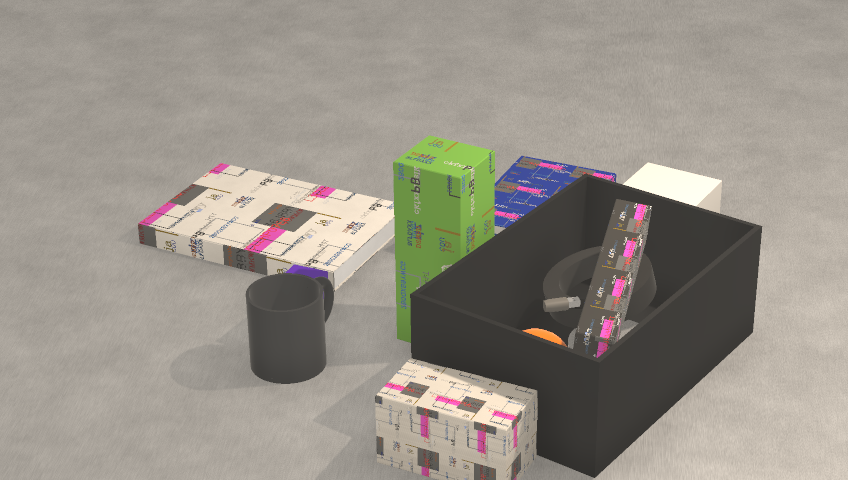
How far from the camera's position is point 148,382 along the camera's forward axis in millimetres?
1722

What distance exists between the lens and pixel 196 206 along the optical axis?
6.531 feet

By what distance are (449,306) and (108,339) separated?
0.388 meters

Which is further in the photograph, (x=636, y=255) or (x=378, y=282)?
(x=378, y=282)

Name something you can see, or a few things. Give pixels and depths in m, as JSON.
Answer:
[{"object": "plug", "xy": [560, 304], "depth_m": 1.706}, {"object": "book", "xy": [271, 224], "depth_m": 1.951}]

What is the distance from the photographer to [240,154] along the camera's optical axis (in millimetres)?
2163

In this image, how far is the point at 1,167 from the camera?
213.9 centimetres

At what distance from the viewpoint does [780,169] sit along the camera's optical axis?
210.9 cm

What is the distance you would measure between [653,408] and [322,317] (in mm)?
325

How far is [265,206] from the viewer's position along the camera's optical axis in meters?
1.989

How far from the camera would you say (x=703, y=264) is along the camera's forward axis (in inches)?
70.33

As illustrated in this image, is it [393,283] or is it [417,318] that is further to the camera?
[393,283]

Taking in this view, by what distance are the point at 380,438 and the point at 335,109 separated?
0.771 meters

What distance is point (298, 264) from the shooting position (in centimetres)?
187.5

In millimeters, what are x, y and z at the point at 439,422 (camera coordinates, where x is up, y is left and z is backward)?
(-157, -13, -1548)

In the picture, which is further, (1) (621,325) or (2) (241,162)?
(2) (241,162)

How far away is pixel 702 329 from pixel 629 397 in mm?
133

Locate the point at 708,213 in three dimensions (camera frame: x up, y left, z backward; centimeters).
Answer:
(2.6, -27.8, -175.8)
